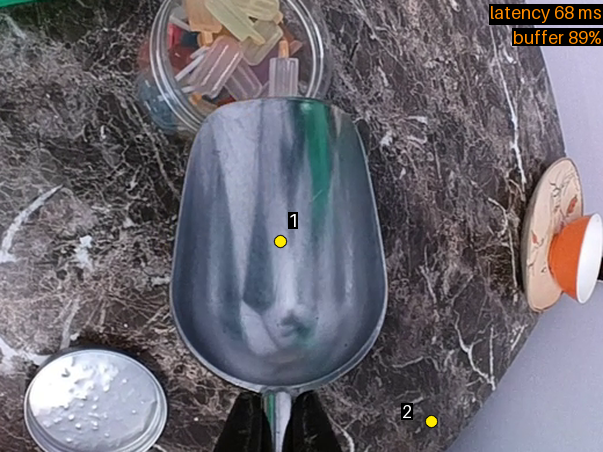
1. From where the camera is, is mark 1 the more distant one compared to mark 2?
nope
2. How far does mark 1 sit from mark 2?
38.8 centimeters
